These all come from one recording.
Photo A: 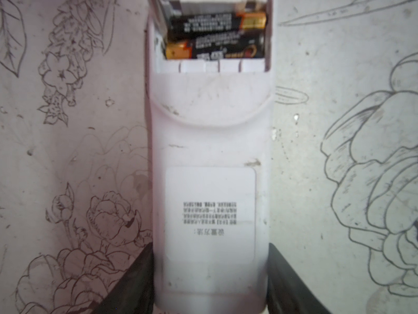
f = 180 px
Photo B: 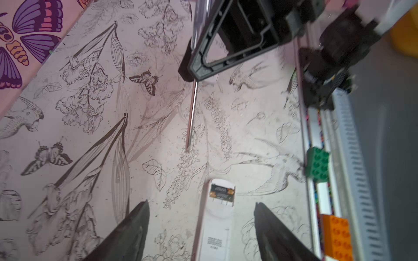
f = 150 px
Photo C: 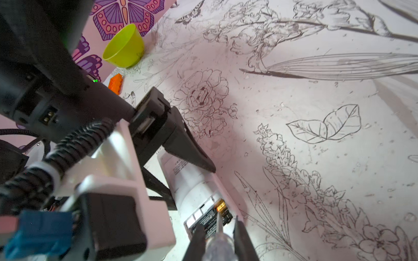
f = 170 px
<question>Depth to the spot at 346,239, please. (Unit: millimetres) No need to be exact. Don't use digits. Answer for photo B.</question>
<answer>Two hundred fifty-six millimetres</answer>
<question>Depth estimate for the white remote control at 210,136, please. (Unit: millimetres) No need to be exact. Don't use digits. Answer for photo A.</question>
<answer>Seventy-eight millimetres</answer>
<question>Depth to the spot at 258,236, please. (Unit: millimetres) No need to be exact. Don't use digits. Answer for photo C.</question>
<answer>One hundred fifty-five millimetres</answer>
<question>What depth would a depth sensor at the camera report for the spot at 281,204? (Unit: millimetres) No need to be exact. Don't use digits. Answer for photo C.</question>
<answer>One hundred fifty-seven millimetres</answer>
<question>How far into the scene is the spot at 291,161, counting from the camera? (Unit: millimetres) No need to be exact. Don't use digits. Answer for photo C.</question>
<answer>One hundred sixty-nine millimetres</answer>
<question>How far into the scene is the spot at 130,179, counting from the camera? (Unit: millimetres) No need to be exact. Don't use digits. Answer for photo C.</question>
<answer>One hundred five millimetres</answer>
